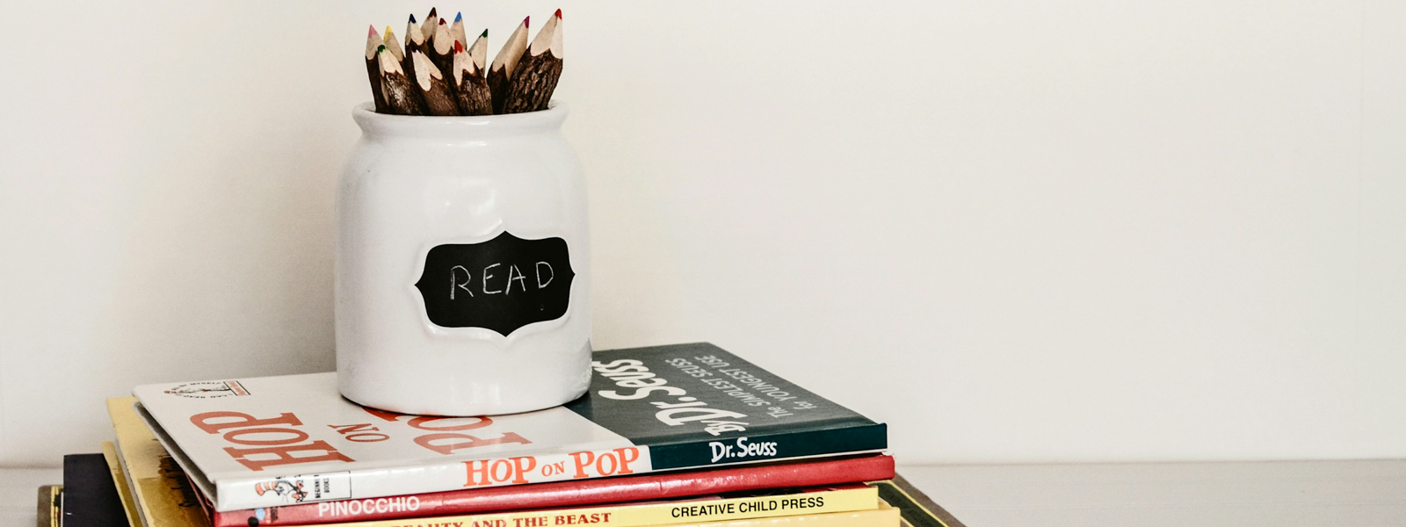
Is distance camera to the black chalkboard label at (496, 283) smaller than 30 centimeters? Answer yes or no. no
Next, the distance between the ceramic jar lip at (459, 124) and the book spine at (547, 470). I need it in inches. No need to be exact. Looks like 5 inches.
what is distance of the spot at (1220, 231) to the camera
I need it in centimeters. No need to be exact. Roughly 87 centimeters from the viewpoint.
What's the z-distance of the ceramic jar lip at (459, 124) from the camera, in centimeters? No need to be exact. Looks like 67 centimeters.
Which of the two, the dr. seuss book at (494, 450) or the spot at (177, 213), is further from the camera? The spot at (177, 213) is further away.
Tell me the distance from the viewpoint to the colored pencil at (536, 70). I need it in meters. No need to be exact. Roughly 0.68 meters from the viewpoint.
